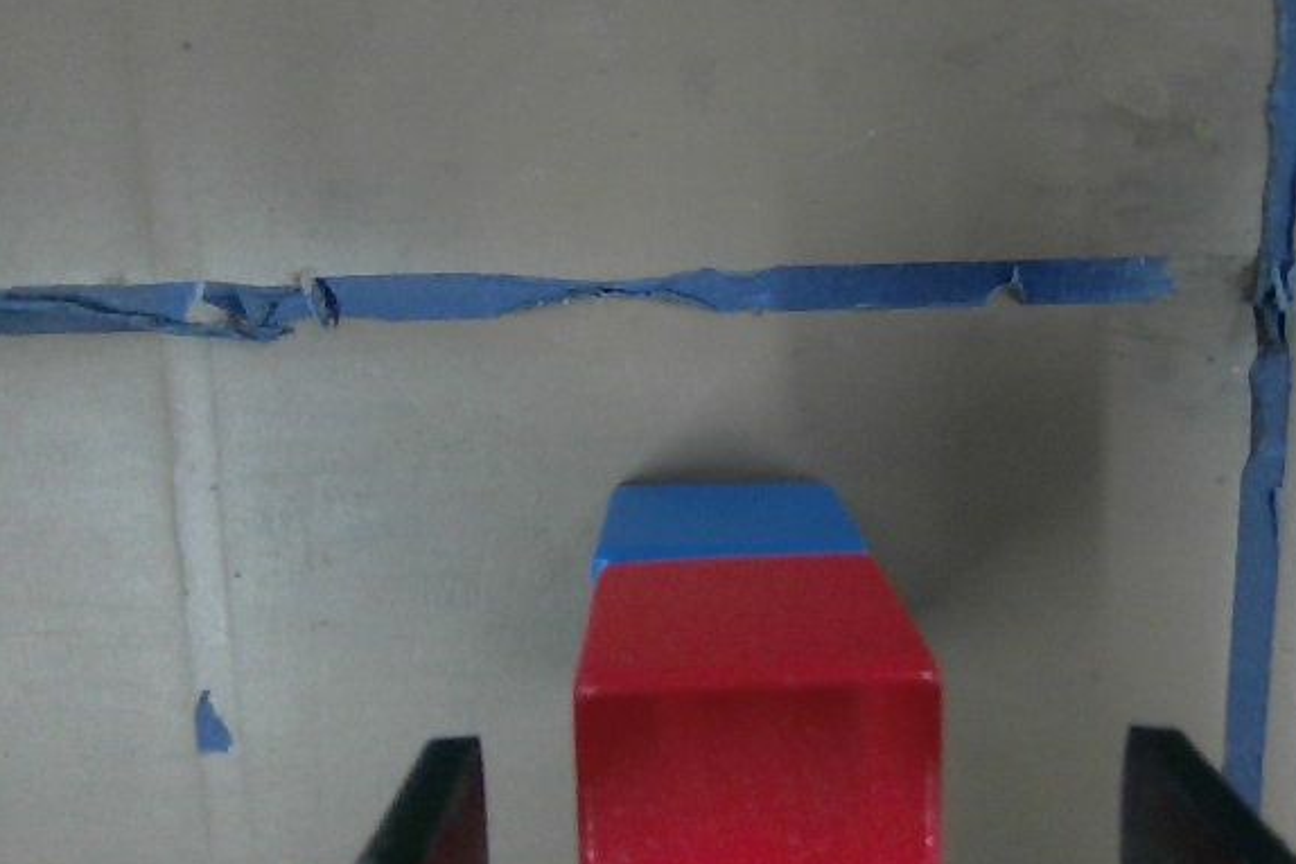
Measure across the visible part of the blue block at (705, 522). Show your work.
Actual span ≈ 4.8 cm
Edge pixels: (604, 531), (845, 511)
Apparent span = √((845 − 604)² + (531 − 511)²) = 242 px
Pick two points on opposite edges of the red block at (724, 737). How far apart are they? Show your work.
Actual span ≈ 4.8 cm
Edge pixels: (576, 737), (938, 737)
Apparent span = 938 − 576 = 362 px
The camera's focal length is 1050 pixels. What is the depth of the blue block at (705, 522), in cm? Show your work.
Distance = focal length × actual span / apparent span = 1050 × 4.8 / 242 = 20.8 cm
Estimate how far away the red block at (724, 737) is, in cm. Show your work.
Distance = focal length × actual span / apparent span = 1050 × 4.8 / 362 = 13.9 cm
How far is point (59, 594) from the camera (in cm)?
23.3
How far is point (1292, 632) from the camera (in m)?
0.244
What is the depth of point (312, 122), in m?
0.219
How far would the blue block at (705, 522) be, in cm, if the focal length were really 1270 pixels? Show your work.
Distance = focal length × actual span / apparent span = 1270 × 4.8 / 242 = 25.2 cm
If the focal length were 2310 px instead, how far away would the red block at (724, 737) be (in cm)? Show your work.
Distance = focal length × actual span / apparent span = 2310 × 4.8 / 362 = 30.6 cm
